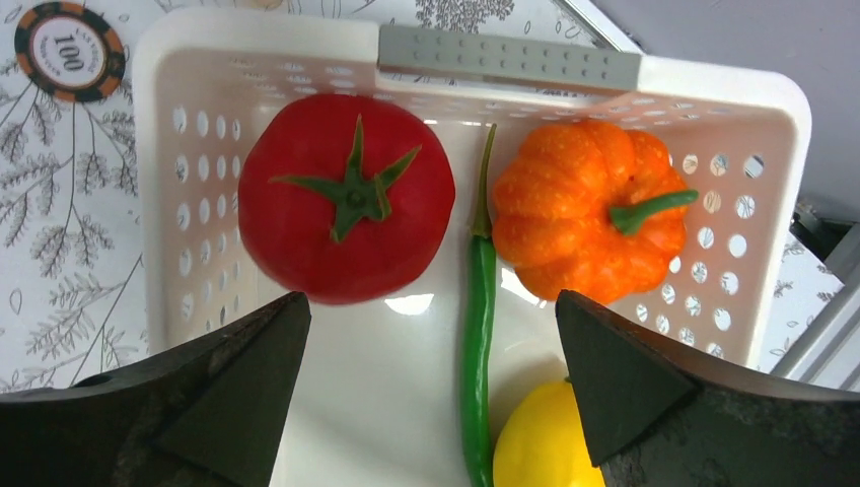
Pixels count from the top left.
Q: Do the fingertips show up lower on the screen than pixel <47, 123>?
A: yes
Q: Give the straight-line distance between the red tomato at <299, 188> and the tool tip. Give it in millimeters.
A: 58mm
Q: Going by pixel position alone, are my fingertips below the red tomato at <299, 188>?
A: yes
